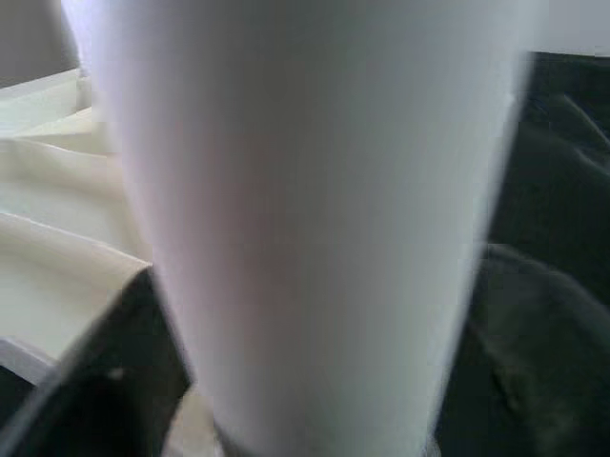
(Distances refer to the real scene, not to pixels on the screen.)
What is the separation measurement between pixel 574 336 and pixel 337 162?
4.7cm

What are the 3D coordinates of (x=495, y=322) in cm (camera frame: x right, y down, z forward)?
(3.4, 1.8, 6.9)

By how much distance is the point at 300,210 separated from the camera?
0.049m

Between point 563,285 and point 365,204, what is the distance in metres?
0.040

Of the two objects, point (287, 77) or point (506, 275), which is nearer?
point (287, 77)

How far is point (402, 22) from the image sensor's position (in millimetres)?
44

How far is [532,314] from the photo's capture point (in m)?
0.065

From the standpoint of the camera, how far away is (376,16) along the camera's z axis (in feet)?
0.139

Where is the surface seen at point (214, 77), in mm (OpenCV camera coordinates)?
(-10, -17, 44)

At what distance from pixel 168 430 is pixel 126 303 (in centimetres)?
2.3

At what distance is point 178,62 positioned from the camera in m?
0.045

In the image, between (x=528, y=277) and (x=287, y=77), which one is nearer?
(x=287, y=77)

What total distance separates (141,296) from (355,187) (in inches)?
1.61

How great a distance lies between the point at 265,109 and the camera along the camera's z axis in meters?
0.044

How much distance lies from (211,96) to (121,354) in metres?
0.042

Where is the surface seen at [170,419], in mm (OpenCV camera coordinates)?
(-23, 34, 66)

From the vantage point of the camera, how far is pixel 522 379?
0.215 ft

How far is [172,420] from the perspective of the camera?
66mm

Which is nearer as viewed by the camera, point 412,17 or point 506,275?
point 412,17

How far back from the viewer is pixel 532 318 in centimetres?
6.5
